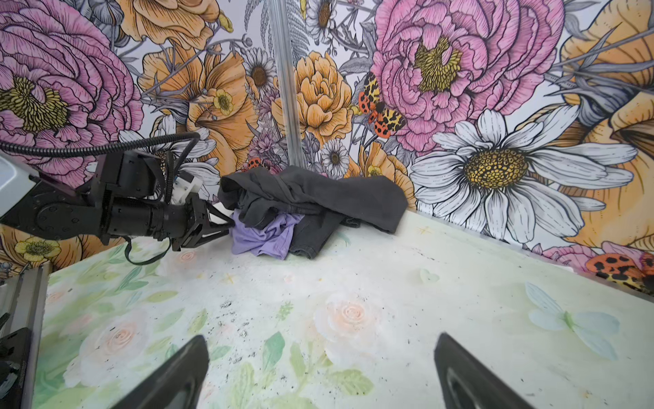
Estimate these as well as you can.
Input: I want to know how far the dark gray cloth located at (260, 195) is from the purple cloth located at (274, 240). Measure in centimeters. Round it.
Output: 10 centimeters
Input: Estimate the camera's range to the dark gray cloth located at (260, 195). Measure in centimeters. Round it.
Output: 49 centimeters
